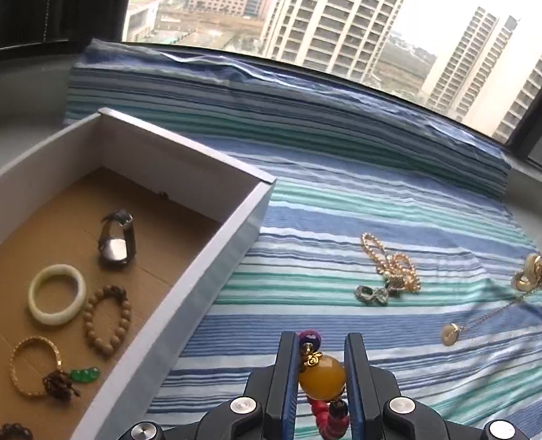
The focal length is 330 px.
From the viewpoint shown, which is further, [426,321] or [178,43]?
[178,43]

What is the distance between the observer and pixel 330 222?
551 mm

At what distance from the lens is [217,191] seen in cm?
44.9

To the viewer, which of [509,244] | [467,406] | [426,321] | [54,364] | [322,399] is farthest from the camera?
[509,244]

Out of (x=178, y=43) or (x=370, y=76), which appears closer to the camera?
(x=178, y=43)

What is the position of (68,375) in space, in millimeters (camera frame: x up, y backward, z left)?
(-147, -260, 214)

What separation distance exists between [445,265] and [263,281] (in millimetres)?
358

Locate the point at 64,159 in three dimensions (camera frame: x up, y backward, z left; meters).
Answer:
(0.100, -0.425, 0.318)

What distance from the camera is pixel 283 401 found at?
7.5cm

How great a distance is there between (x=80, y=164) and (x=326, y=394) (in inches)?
20.37

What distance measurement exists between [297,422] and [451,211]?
0.64m

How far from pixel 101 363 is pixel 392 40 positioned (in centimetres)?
92.8

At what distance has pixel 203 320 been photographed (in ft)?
1.19

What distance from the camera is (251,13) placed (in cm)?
69.1

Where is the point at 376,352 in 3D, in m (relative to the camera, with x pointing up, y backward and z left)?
(-0.167, -0.376, -0.132)

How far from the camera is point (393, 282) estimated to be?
0.47 metres

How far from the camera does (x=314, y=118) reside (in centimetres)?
69.8

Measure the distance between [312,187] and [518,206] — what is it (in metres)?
0.86

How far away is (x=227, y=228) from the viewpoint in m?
0.34

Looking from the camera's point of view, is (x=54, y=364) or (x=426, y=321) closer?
(x=54, y=364)

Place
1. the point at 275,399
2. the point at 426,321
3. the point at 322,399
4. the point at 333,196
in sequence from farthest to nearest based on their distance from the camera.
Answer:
the point at 333,196, the point at 426,321, the point at 322,399, the point at 275,399

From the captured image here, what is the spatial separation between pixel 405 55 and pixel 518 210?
2.173 feet

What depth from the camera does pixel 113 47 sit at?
23.44 inches
